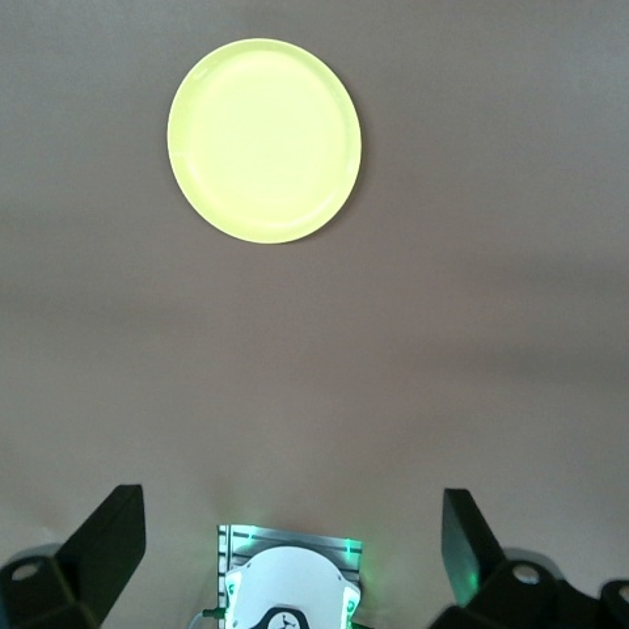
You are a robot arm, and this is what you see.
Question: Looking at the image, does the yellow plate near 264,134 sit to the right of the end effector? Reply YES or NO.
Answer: NO

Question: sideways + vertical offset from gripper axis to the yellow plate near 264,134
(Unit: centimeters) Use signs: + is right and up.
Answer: -5.1, 19.6

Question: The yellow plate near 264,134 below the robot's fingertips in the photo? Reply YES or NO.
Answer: NO

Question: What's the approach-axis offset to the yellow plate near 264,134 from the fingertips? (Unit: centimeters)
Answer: 34.8

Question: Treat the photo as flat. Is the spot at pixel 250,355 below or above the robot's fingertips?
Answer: above

